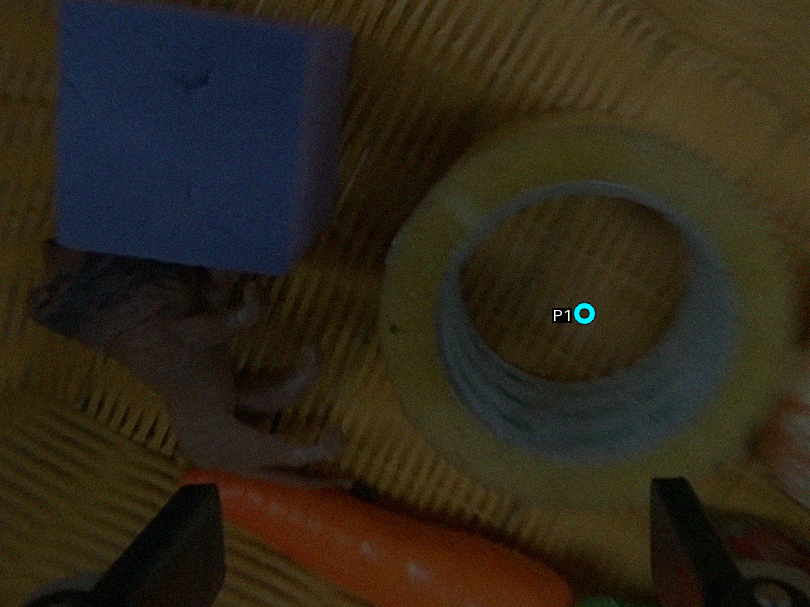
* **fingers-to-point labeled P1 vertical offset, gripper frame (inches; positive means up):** 0.9
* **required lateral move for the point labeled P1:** right
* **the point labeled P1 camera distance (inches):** 9.3
